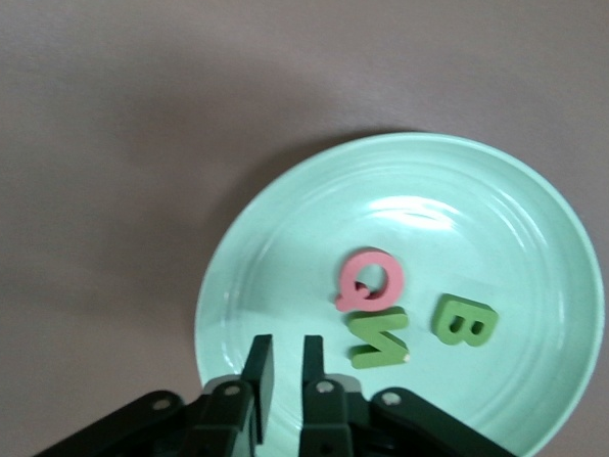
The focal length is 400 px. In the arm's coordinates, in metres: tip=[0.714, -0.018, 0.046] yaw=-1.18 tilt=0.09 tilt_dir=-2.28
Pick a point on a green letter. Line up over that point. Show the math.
Green letter: pixel (385, 350)
Going straight down, the gripper lands at: (289, 314)
Error right in the picture: about 0.050 m
Error up in the picture: about -0.020 m
Picture right, in the arm's axes = (cos(yaw), sin(yaw)) = (cos(-1.18), sin(-1.18)) = (0.381, -0.925)
Picture up, in the arm's axes = (-sin(yaw), cos(yaw)) = (0.925, 0.381)
Move = error right * picture right + error up * picture up = 0.050 * (0.381, -0.925) + (-0.020) * (0.925, 0.381) = (0.001, -0.054) m
Goal = tip + move = (0.714, -0.018) + (0.001, -0.054) = (0.715, -0.072) m
Distance to move = sqrt(0.001^2 + (-0.054)^2) = 0.054 m
Lined up to begin with (within 0.02 m)? 0.054 >= 0.02, so no
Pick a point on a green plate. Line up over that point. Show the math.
Green plate: pixel (478, 229)
Going straight down, the gripper lands at: (289, 314)
Error right in the picture: about 0.095 m
Error up in the picture: about 0.044 m
Picture right, in the arm's axes = (cos(yaw), sin(yaw)) = (cos(-1.18), sin(-1.18)) = (0.381, -0.925)
Picture up, in the arm's axes = (-sin(yaw), cos(yaw)) = (0.925, 0.381)
Move = error right * picture right + error up * picture up = 0.095 * (0.381, -0.925) + 0.044 * (0.925, 0.381) = (0.077, -0.071) m
Goal = tip + move = (0.714, -0.018) + (0.077, -0.071) = (0.791, -0.089) m
Distance to move = sqrt(0.077^2 + (-0.071)^2) = 0.105 m
Lined up to begin with (within 0.02 m)? 0.105 >= 0.02, so no
